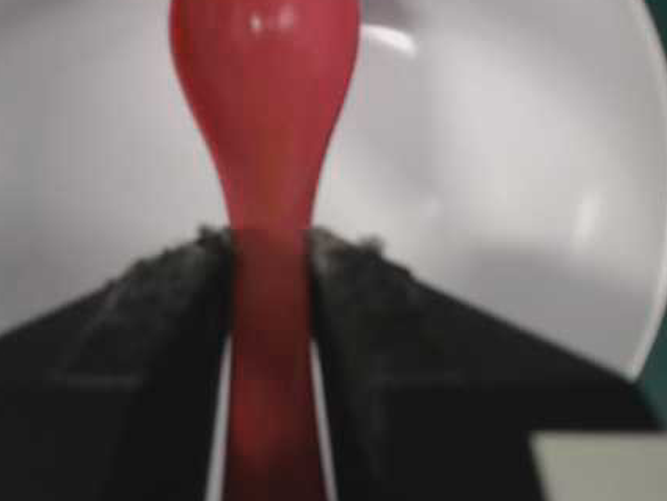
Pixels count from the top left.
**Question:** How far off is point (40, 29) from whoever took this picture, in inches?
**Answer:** 8.7

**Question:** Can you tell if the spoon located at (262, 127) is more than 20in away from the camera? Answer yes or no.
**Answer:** No

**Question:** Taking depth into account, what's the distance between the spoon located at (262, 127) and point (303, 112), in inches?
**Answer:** 0.3

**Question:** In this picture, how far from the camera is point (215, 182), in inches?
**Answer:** 9.9

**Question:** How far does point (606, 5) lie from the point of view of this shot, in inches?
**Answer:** 7.6

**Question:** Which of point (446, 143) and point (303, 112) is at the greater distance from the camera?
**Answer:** point (446, 143)

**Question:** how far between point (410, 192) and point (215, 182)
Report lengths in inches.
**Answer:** 1.9

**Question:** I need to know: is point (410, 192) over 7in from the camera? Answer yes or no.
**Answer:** Yes

